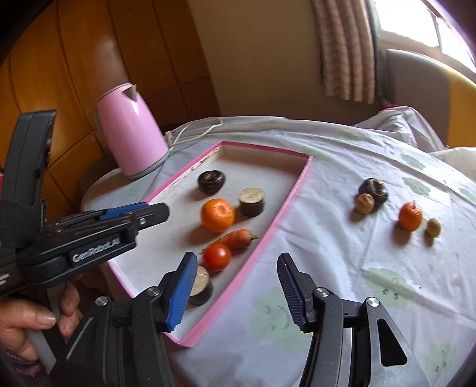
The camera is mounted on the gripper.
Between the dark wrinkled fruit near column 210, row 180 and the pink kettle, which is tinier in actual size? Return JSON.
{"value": "dark wrinkled fruit"}
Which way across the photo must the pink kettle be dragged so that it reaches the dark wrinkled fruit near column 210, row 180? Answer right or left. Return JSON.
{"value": "right"}
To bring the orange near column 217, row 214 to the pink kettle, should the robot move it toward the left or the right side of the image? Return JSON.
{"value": "left"}
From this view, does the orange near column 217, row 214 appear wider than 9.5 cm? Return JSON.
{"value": false}
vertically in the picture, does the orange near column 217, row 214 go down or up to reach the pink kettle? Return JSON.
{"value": "up"}
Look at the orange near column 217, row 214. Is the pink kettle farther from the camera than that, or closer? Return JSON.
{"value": "farther"}
